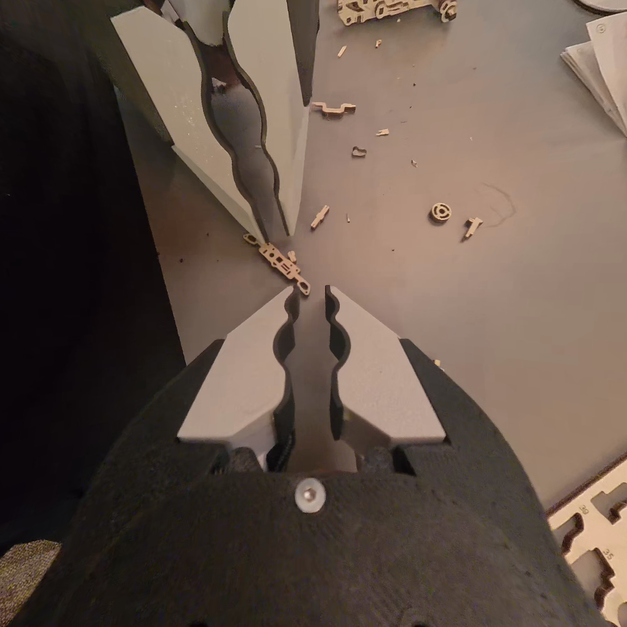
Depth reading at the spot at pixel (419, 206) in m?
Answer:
Around 0.176 meters.
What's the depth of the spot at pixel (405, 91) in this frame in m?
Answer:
Around 0.203 meters.
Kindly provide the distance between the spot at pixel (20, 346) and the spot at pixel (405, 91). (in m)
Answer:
Around 0.307 meters.
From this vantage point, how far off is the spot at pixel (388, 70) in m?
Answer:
Around 0.209 meters.
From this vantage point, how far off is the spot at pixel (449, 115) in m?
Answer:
Around 0.196 meters.
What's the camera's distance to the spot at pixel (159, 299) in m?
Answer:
Around 0.168 meters.
